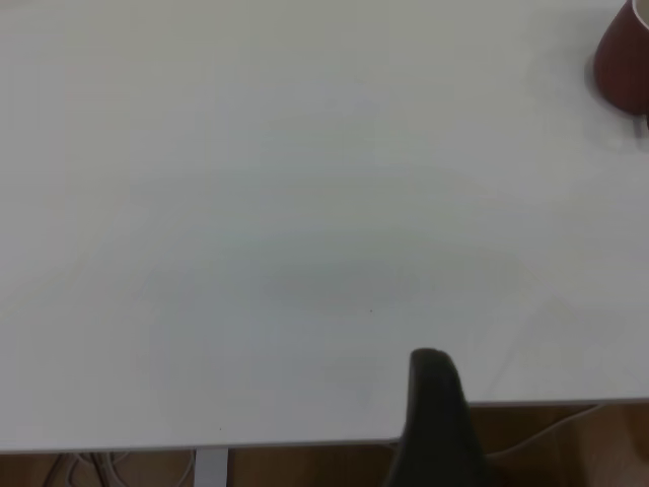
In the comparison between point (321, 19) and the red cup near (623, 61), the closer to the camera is the red cup near (623, 61).
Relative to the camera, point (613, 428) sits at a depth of 1.141 m.
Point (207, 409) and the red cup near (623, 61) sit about 0.441 m from each other.
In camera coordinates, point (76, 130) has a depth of 0.557 m.
